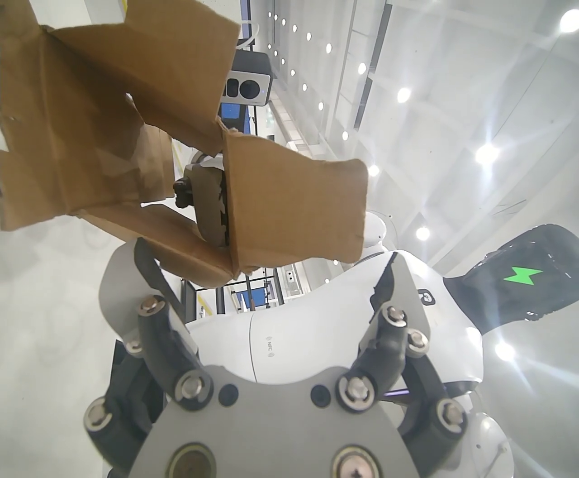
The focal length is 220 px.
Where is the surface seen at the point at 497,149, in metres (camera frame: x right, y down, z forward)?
(3.329, -1.418, 3.009)

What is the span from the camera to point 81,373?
0.789 feet

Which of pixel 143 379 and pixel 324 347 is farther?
pixel 324 347

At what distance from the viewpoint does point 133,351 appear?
71mm

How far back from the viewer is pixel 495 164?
10.096ft

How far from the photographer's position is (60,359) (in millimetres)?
214

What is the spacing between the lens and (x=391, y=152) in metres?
4.572

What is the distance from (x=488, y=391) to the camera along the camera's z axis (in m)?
3.096

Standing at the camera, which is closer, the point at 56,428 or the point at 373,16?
the point at 56,428

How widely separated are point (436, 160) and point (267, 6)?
247.04 inches

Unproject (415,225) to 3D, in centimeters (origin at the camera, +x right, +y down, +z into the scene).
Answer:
(293.1, -38.2, 450.3)

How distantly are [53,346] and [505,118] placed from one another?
4.776 m

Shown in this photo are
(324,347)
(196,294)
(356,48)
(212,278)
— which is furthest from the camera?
(356,48)

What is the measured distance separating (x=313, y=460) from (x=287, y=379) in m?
0.399

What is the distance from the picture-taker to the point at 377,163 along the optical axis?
496.4cm

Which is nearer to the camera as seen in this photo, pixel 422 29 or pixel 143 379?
pixel 143 379

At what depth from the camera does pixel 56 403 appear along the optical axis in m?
0.193

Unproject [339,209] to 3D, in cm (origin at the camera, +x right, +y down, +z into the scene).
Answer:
(2.2, -1.2, 7.5)

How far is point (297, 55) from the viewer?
6252mm

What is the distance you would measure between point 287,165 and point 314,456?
83mm

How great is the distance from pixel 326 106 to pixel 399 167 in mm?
2885

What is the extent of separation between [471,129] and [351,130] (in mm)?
2690

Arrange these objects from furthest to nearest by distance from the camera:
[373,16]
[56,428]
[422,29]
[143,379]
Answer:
[373,16] → [422,29] → [56,428] → [143,379]
